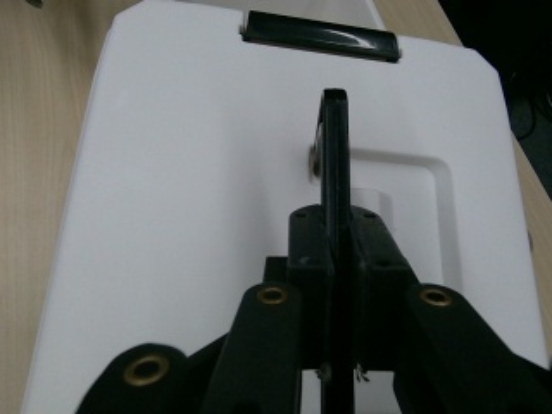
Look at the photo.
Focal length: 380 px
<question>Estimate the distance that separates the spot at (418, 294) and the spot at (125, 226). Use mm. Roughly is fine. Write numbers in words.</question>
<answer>Seventy-nine millimetres.</answer>
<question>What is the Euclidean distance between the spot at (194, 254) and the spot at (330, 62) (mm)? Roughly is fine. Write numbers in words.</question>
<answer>Ninety-four millimetres.</answer>
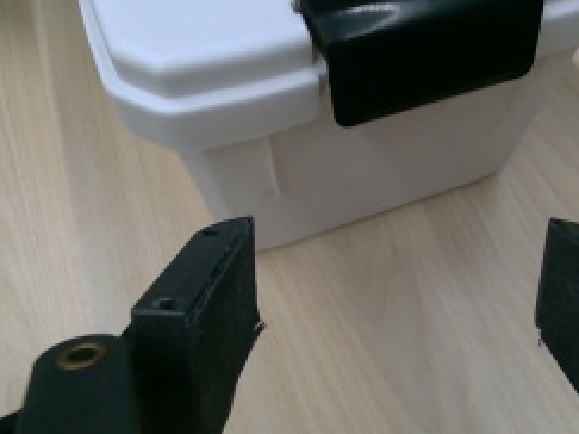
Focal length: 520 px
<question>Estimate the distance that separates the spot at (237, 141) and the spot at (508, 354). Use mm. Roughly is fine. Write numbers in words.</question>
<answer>One hundred sixty-four millimetres.</answer>
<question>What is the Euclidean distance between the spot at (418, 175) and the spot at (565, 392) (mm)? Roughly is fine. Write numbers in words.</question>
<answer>One hundred twenty-one millimetres.</answer>
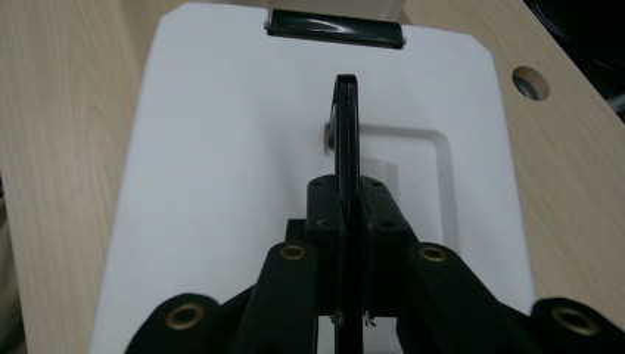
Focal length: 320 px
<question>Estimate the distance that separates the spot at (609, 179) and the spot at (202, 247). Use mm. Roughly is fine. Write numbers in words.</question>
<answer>Four hundred twenty-nine millimetres.</answer>
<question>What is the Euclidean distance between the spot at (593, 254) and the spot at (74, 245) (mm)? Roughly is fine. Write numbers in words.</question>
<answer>Four hundred forty-seven millimetres.</answer>
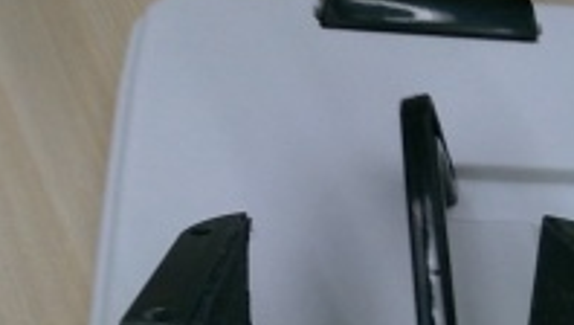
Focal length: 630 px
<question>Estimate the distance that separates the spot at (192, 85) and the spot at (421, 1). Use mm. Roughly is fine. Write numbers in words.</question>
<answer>Seventy-four millimetres.</answer>
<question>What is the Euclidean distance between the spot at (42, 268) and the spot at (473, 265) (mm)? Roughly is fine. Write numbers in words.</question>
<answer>One hundred nineteen millimetres.</answer>
